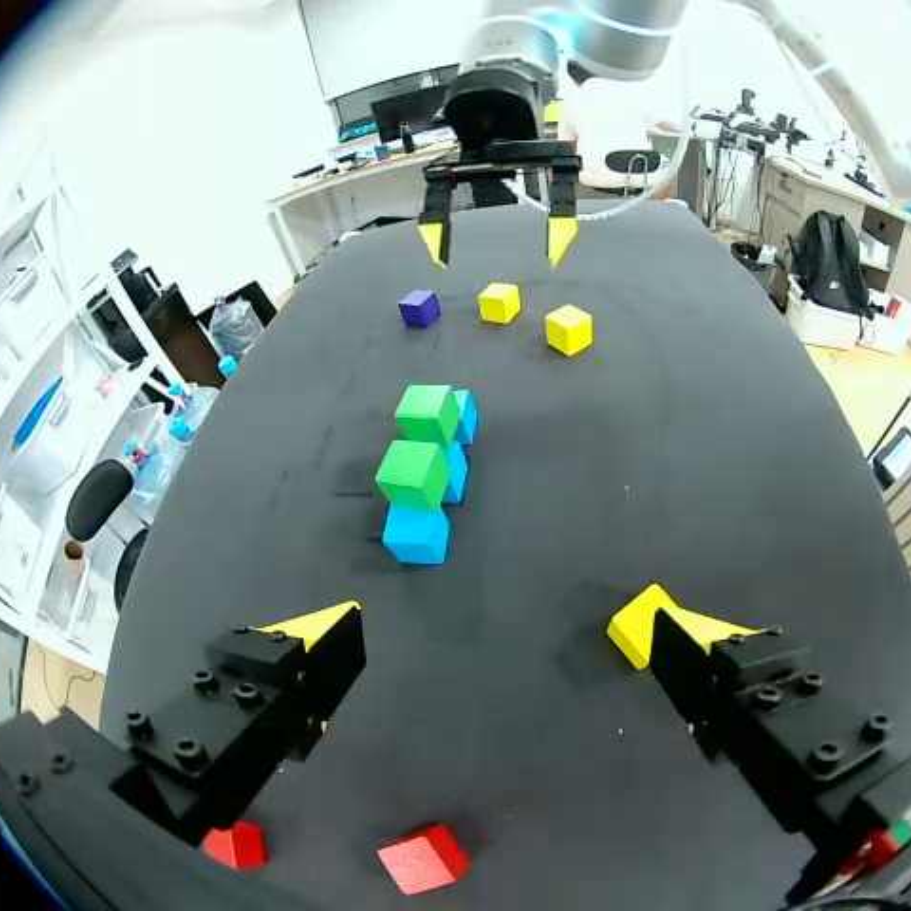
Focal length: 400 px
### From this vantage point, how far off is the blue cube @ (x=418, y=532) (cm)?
22.3

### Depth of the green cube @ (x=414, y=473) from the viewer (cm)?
21.3

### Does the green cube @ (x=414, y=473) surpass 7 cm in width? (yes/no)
no

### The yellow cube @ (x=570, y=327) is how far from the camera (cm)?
32.1

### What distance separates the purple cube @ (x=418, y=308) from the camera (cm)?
38.5

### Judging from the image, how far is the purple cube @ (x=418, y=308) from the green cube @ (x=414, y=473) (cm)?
24.3

